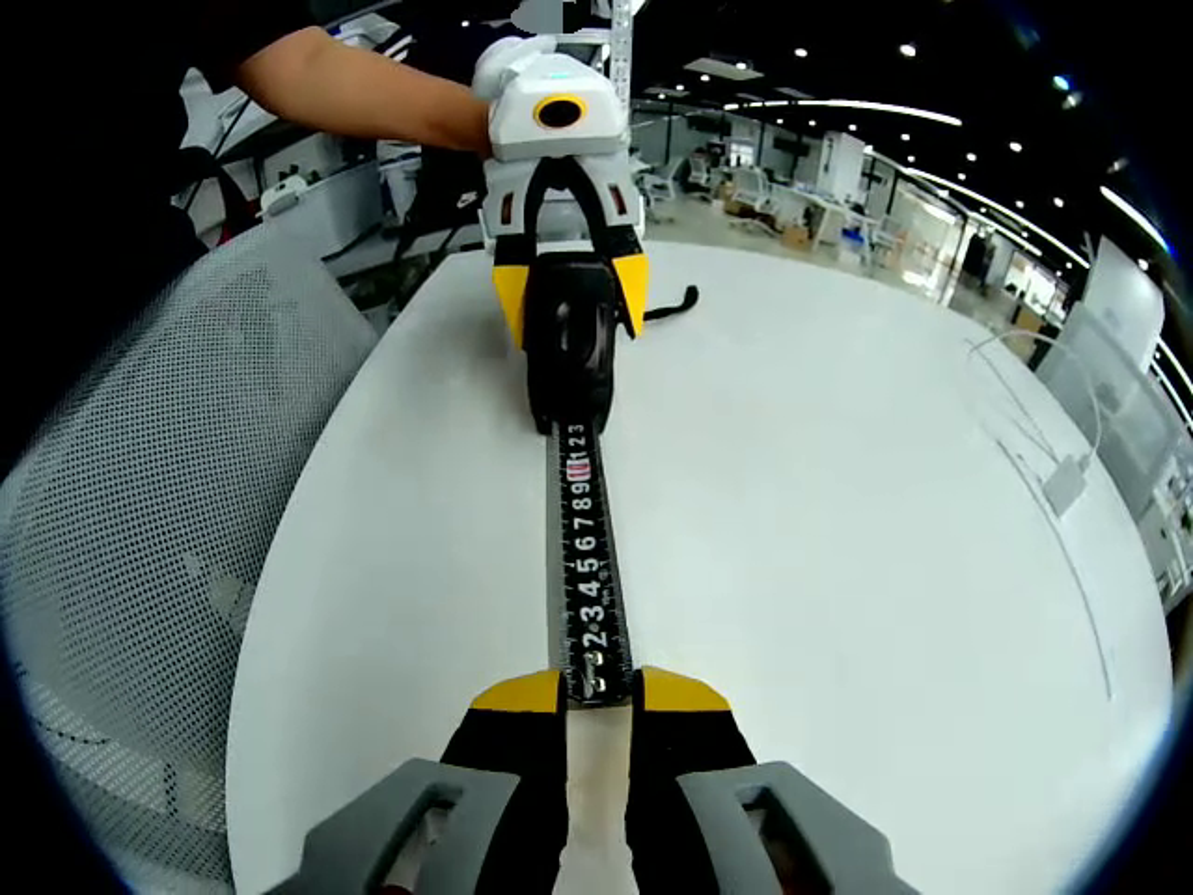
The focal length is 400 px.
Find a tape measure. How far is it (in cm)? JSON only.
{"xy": [599, 662], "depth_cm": 12.0}
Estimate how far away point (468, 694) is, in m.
0.12
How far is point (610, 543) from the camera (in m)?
0.15
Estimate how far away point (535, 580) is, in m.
0.15
